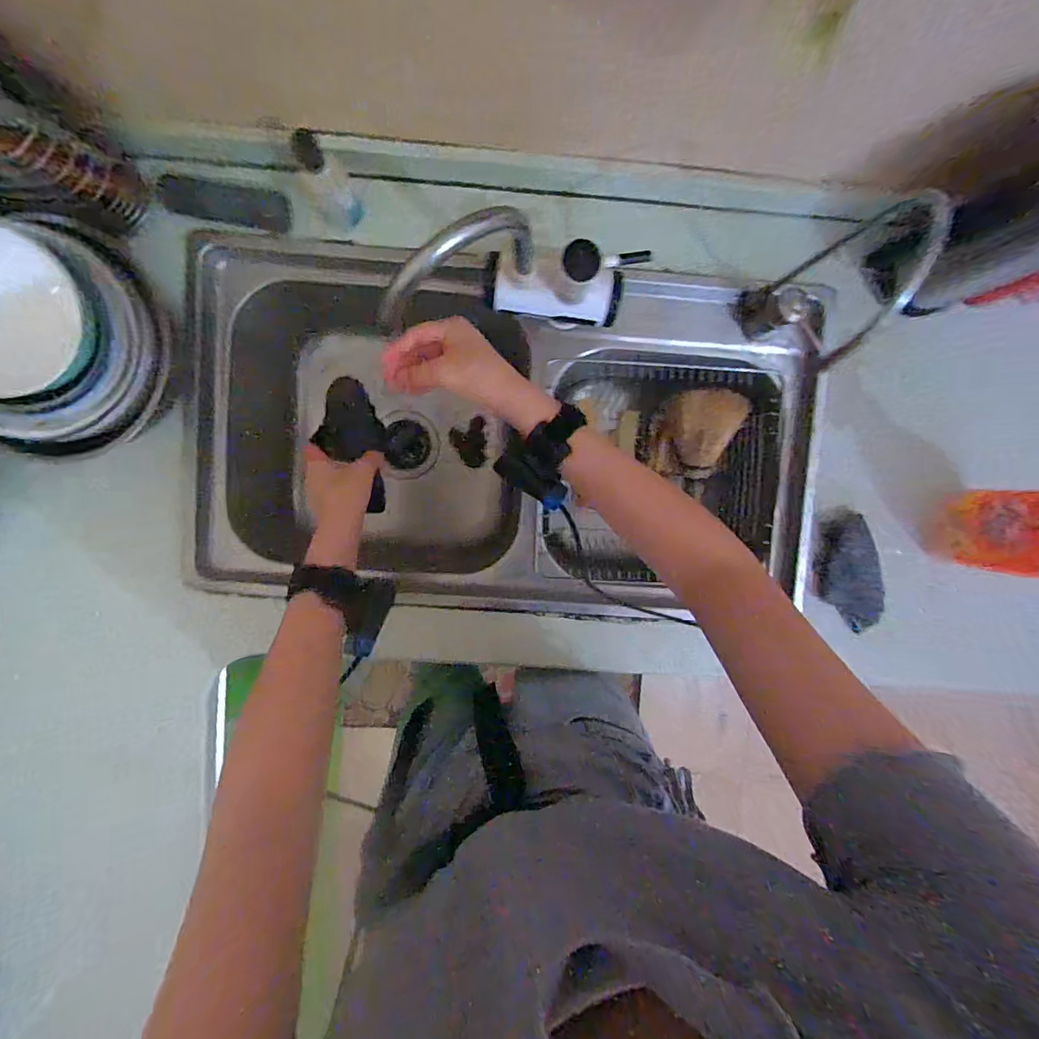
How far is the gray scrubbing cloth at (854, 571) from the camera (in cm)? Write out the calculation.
Edge pixels: (838, 508), (856, 634)
Physical size ≈ 16.0 cm
Apparent size = √((856 − 838)² + (634 − 508)²) = 127 px
Focal length ≈ 490 px
Depth = focal length × physical size ÷ apparent size = 490 × 16.0 ÷ 127 = 61.7 cm
